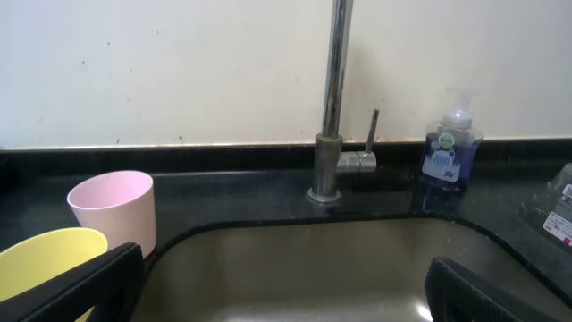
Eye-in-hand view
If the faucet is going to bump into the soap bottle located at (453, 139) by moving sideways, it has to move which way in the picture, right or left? Right
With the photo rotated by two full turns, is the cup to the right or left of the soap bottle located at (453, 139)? Left
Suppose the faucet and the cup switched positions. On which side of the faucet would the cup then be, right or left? Right
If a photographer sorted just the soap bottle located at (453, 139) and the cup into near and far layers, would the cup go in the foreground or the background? The foreground
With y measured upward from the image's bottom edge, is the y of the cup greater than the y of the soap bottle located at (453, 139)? No
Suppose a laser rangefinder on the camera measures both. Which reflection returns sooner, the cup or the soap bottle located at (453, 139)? The cup
